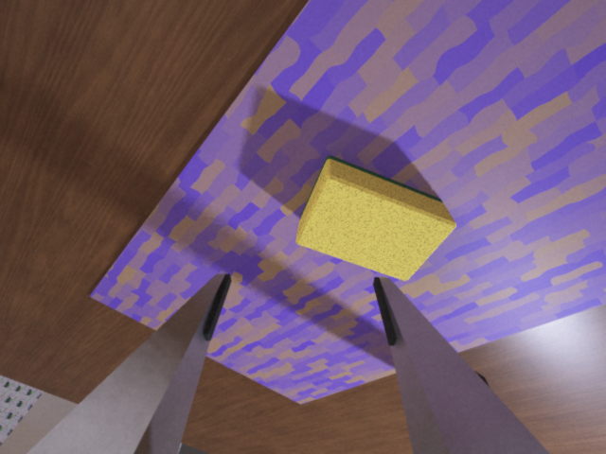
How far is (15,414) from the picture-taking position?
131.6 cm

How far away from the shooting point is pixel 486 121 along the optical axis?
176 mm

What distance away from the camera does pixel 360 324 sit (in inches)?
12.48

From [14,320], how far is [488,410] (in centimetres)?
57.6

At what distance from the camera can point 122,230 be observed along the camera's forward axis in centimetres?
26.8

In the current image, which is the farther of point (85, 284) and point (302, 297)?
point (85, 284)

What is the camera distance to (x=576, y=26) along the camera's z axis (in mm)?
145

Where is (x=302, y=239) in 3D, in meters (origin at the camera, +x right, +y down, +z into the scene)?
(0.000, 0.010, 0.203)

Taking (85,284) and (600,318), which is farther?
(85,284)

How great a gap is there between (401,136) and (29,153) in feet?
0.983

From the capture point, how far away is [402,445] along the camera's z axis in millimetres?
541

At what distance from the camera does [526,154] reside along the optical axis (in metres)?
0.186

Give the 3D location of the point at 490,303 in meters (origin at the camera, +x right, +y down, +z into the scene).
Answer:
(0.191, 0.077, 0.275)

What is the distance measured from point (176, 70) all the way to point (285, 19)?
3.07 inches

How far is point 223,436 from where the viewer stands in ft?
2.016

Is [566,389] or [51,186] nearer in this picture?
[51,186]

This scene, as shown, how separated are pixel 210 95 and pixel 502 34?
0.583ft
